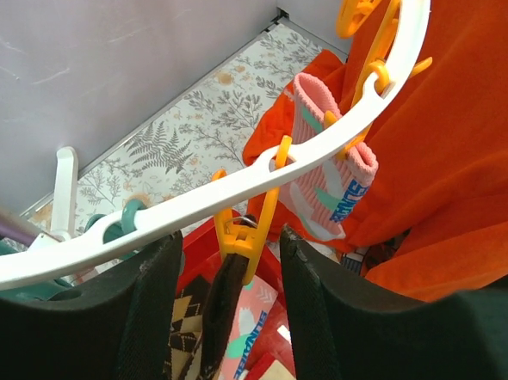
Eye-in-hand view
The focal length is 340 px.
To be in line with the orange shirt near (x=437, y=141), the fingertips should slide 7.3 inches right.
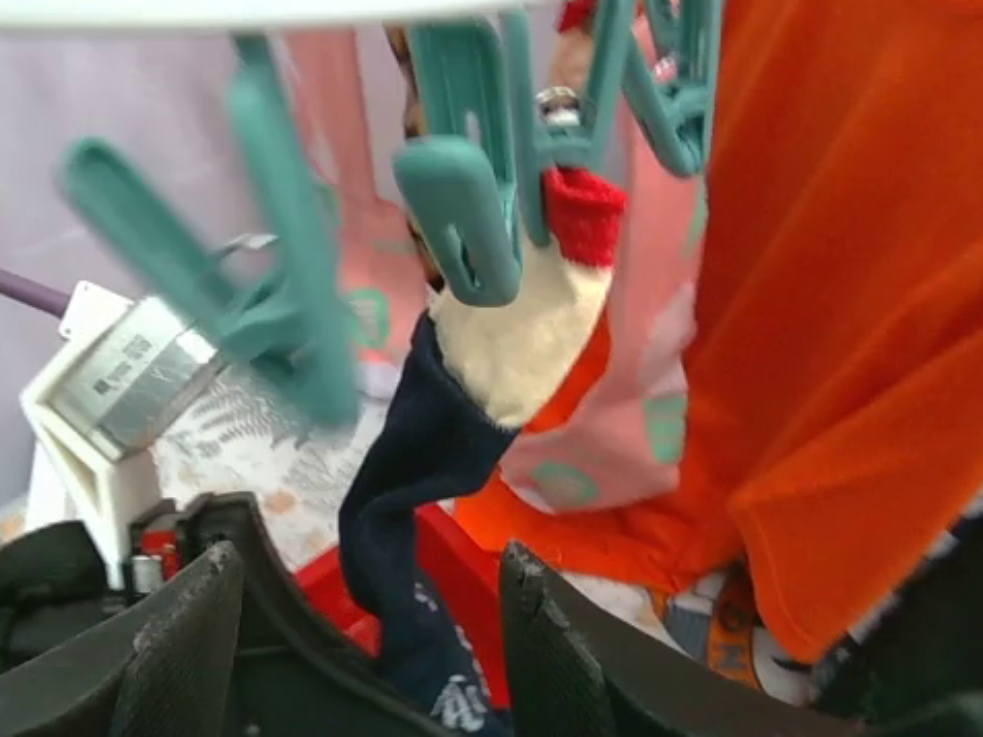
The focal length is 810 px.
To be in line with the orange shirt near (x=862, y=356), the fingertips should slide 7.7 inches right.
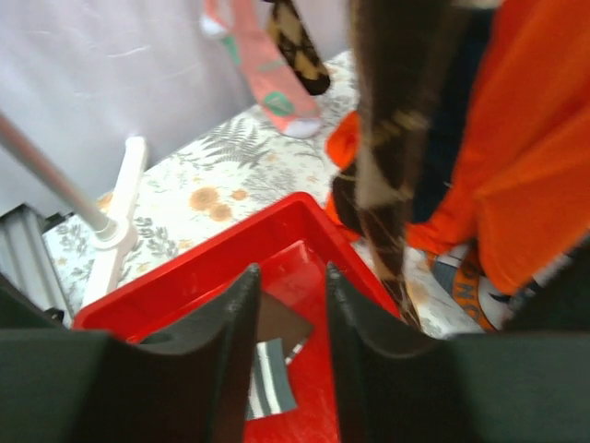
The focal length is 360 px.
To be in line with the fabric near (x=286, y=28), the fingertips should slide 0.5 inches left.
